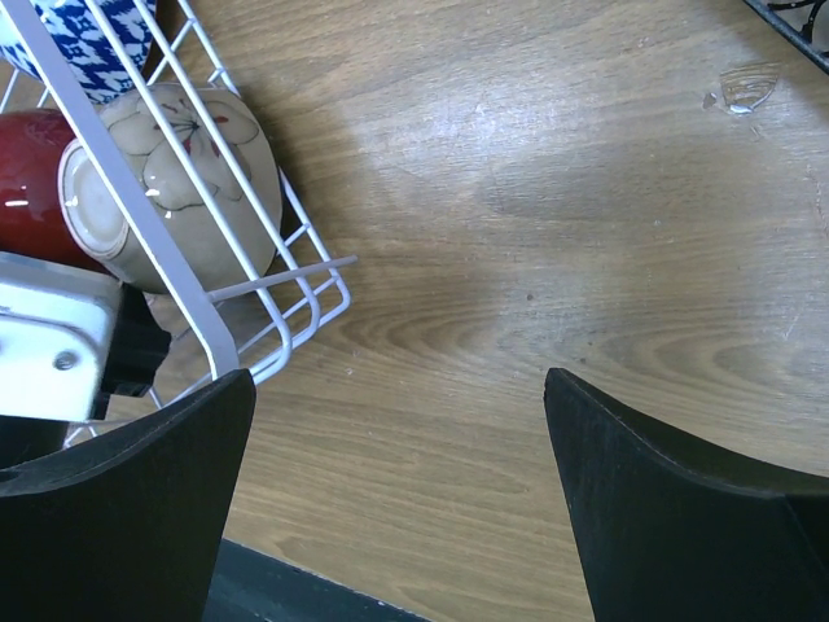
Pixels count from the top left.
end effector approach distance the blue-white bowl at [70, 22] (millimetres) = 178
the blue-white bowl horizontal side vs hand = left
